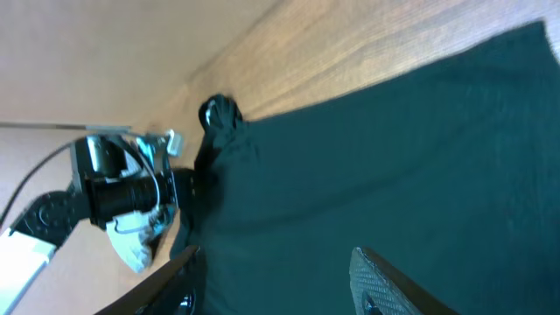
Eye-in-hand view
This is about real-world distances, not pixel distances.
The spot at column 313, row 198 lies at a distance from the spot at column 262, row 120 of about 16.6 cm.
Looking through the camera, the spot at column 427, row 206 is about 28.3 cm away.
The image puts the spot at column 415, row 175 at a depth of 29.5 cm.
